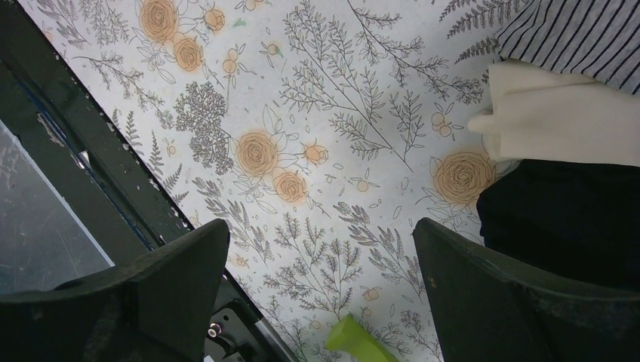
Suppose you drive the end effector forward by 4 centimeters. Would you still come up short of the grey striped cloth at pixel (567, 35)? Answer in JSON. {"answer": true}
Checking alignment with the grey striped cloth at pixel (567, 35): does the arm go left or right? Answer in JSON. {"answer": "right"}
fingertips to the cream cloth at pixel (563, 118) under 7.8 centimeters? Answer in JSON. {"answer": false}
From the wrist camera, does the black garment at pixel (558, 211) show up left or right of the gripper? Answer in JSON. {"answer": "right"}
